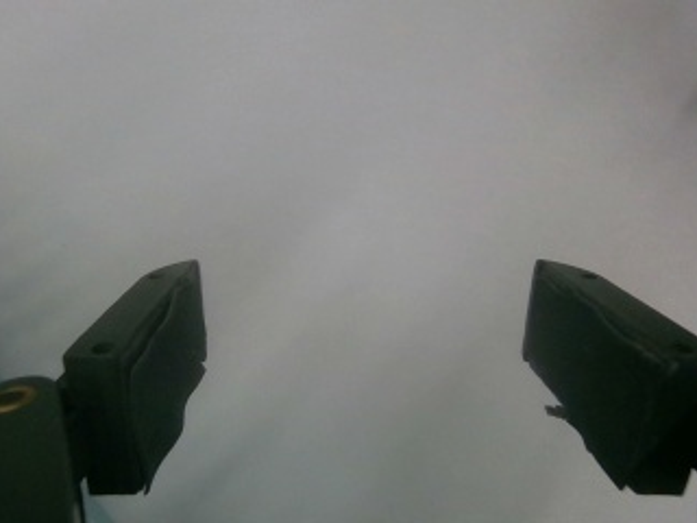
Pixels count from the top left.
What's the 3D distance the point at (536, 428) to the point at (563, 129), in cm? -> about 15.2 centimeters
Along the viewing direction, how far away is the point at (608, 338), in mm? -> about 77 millimeters
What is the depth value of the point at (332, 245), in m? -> about 0.211 meters
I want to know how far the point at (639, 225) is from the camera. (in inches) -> about 9.7 inches
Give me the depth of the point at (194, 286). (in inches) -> about 3.6 inches
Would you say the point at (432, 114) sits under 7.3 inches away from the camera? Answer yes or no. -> no
